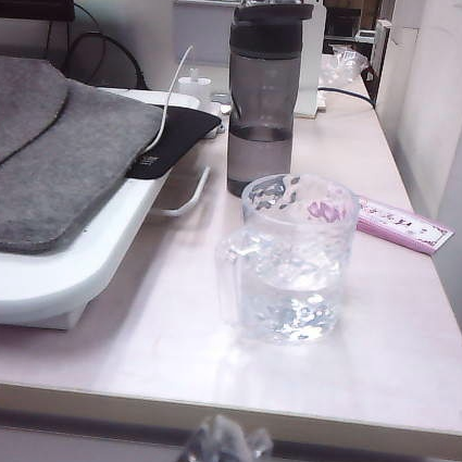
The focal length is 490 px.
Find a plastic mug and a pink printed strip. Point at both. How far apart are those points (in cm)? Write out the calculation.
Plastic mug: pixel (288, 259), depth ≈ 32.3 cm
Pink printed strip: pixel (402, 223), depth ≈ 49.0 cm
Gap across the image ≈ 12.8 cm
Depth gap = 49.0 − 32.3 = 16.7 cm
Straight-line distance = √(gap across the image² + depth gap²) = √(12.8² + 16.7²) = 21.0 cm
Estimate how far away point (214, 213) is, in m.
0.51
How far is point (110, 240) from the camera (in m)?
0.34
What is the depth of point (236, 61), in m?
0.48
